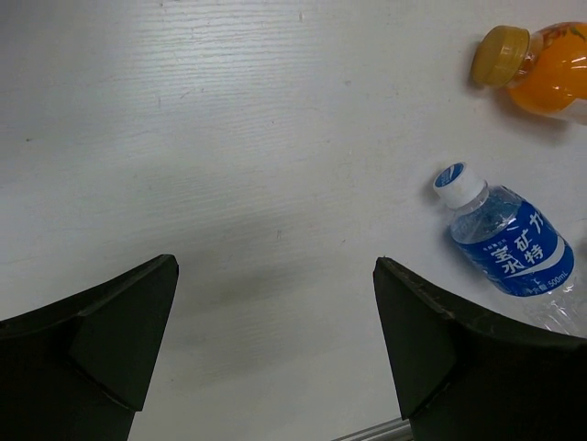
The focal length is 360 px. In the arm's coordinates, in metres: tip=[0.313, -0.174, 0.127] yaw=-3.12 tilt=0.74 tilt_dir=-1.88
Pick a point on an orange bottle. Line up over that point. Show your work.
Orange bottle: pixel (541, 66)
Where the gripper would land: (235, 218)
Offset right in the image ≈ 0.209 m
Offset up in the image ≈ 0.105 m
Image right, in the arm's axes = (cos(yaw), sin(yaw)) = (cos(-3.12), sin(-3.12)) = (-1.000, -0.022)
Image up, in the arm's axes = (-sin(yaw), cos(yaw)) = (0.022, -1.000)
Move = offset right · image right + offset up · image up = 0.209 · (-1.000, -0.022) + 0.105 · (0.022, -1.000) = (-0.207, -0.110) m
New position = tip + move = (0.313, -0.174) + (-0.207, -0.110) = (0.106, -0.284) m
Distance to move = √((-0.207)² + (-0.110)²) = 0.234 m
Already lined up (within 0.02 m)? 0.234 ≥ 0.02, so no
